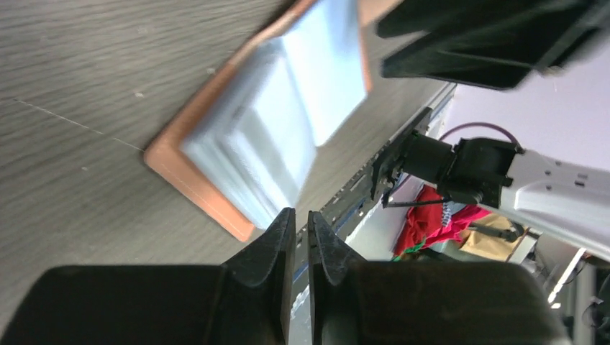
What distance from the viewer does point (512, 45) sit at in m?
0.161

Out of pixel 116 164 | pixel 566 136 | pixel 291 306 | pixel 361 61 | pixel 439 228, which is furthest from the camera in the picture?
pixel 439 228

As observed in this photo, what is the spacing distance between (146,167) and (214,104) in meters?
0.039

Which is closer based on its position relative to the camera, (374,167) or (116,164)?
(116,164)

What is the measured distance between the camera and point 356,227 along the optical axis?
1.448 ft

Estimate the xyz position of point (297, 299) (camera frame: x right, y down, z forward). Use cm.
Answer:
(-0.8, 14.3, 35.5)

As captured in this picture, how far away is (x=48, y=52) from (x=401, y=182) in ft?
1.714

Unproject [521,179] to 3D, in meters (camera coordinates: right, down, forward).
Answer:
(0.258, 0.006, 0.366)

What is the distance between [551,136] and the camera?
61.8 centimetres

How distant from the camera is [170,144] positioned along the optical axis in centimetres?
13.1

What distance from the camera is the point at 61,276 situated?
3.3cm

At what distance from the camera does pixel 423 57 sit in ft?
0.565

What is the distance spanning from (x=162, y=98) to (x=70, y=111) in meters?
0.033

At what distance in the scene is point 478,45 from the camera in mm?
162

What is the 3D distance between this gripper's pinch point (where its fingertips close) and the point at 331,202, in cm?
18.5

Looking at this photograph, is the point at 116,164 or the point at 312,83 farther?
the point at 312,83

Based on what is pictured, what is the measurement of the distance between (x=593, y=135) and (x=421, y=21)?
2.049 feet

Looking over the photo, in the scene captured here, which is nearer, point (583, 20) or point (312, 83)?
point (583, 20)

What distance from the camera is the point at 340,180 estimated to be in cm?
32.6

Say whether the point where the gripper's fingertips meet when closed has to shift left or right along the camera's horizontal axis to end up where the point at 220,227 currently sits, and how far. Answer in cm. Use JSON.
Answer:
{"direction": "left", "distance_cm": 4.9}

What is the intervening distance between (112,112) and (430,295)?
11.8 centimetres

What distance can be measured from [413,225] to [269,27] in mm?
777

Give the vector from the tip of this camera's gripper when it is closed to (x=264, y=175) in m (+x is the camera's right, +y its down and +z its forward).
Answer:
(-0.019, -0.017, 0.013)

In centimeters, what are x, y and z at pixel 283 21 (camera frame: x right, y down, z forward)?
(-1.1, -7.6, 15.4)

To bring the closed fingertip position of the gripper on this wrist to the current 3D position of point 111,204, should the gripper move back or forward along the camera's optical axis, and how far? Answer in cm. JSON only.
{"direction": "back", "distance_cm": 2.6}

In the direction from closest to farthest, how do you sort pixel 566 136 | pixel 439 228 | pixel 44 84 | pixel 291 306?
1. pixel 44 84
2. pixel 291 306
3. pixel 566 136
4. pixel 439 228

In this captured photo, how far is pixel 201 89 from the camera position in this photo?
0.449ft
